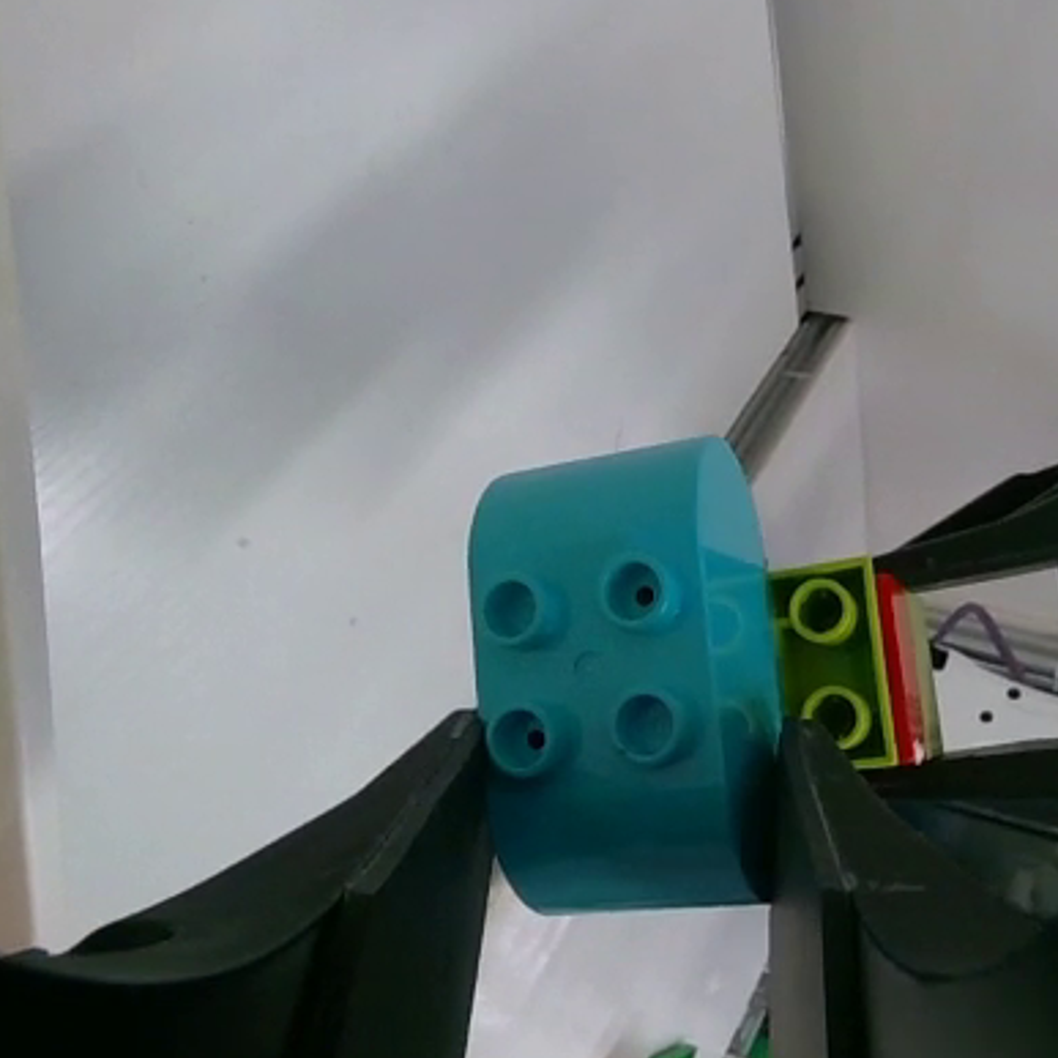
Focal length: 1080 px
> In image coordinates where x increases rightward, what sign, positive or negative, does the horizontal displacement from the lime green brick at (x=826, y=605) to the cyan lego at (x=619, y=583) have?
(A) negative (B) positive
A
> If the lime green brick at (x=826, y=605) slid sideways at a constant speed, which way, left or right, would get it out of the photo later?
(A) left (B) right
A
